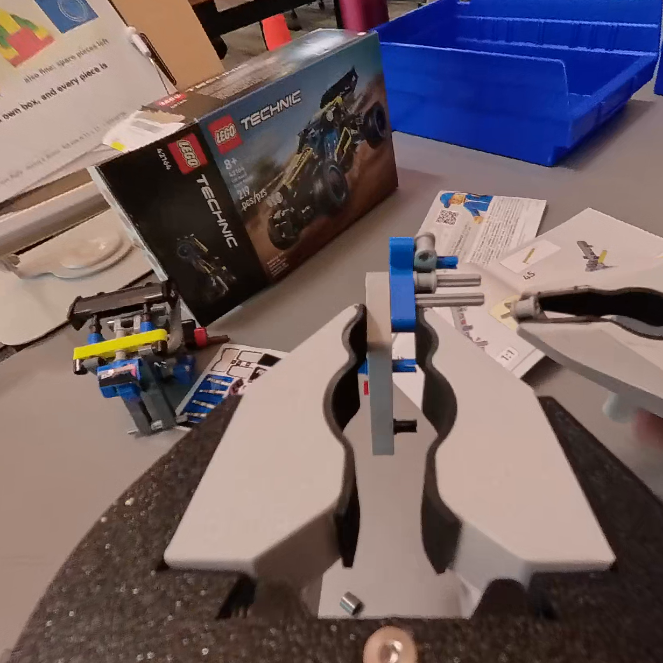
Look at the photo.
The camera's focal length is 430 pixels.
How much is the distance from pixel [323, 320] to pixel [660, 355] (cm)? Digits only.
26.2

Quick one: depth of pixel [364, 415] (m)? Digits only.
0.285

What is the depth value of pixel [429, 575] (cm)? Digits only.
20.6

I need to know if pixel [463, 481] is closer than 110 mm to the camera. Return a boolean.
true

